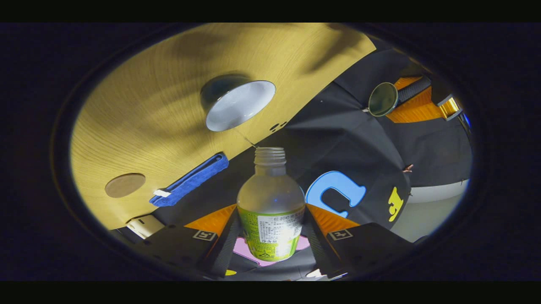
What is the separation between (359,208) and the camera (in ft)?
1.519

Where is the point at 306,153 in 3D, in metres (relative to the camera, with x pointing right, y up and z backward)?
(0.162, 0.045, -0.571)

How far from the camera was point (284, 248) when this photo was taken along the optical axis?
0.336 feet

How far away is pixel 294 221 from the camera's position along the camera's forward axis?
0.341ft

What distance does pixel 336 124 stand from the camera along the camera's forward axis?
56.7cm

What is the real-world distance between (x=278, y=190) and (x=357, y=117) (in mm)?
645

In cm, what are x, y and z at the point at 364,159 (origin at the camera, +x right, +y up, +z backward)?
(47.0, 1.4, -51.0)

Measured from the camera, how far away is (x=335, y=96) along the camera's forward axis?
52.5cm

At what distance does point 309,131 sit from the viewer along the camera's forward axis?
623 millimetres

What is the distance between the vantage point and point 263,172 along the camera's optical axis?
0.372 ft

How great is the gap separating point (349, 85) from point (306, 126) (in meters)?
0.406

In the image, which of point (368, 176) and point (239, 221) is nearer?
point (239, 221)

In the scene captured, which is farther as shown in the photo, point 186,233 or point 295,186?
point 295,186

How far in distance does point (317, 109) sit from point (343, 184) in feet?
1.490

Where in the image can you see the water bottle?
[271,211]

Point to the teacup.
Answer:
[236,104]

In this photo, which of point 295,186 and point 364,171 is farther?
point 364,171

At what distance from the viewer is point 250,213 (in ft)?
0.326

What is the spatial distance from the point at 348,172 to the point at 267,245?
610mm
